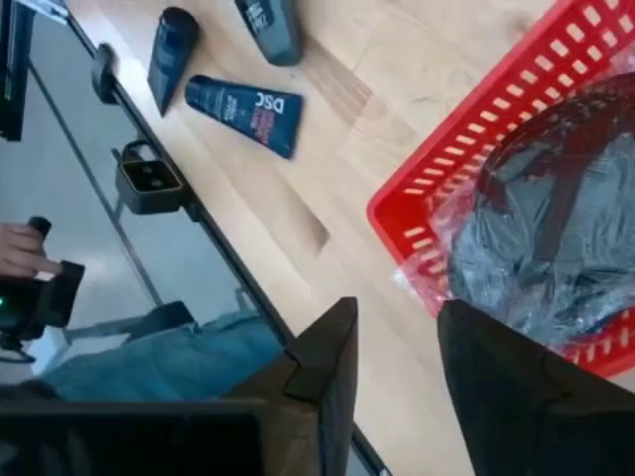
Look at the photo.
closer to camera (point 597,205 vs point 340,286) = point 597,205
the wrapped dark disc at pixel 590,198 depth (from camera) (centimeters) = 14.1
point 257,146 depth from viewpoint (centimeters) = 34.4
